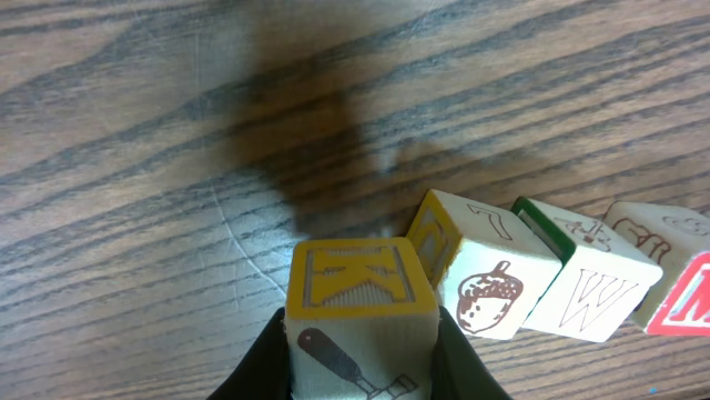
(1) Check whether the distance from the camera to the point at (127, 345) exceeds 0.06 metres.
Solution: yep
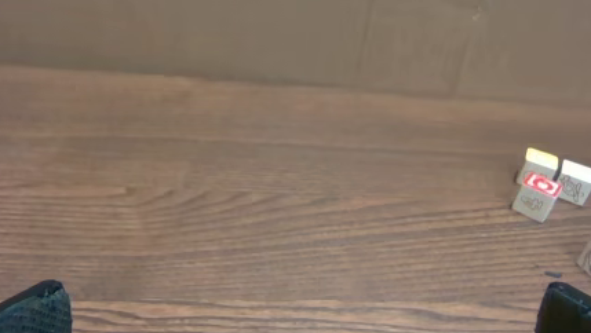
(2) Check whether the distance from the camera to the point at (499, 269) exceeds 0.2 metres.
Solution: yep
